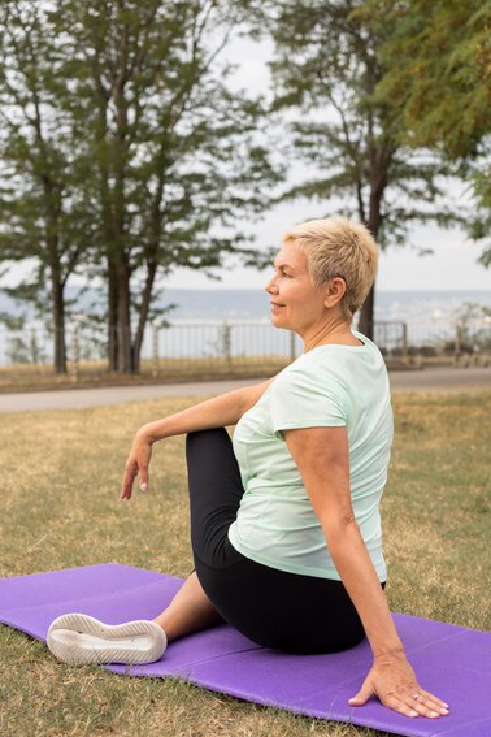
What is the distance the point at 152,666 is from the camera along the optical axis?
361 centimetres

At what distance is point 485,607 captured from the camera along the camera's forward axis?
462 centimetres

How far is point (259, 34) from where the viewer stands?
24106 millimetres

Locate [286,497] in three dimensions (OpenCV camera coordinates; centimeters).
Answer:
(13, 41, 347)

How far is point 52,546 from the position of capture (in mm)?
5908

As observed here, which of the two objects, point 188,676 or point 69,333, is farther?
point 69,333

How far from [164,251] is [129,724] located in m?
20.6

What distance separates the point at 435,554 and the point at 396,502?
64.7 inches

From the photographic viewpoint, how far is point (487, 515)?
7.01m

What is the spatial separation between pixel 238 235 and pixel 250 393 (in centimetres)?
2027

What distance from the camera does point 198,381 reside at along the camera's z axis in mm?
23216

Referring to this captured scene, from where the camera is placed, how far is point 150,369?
2493cm

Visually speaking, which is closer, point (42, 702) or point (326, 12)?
point (42, 702)

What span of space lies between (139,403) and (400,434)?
17.7ft

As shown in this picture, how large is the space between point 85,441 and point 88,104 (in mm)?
13566

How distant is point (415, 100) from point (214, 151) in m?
12.1

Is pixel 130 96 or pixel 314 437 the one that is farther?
pixel 130 96

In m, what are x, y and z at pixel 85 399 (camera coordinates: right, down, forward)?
(-2.61, 0.51, 17.79)

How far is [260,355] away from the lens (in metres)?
26.3

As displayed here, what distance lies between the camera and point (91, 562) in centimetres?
556

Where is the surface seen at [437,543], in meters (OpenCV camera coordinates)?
(1.07, 0.98, 6.13)
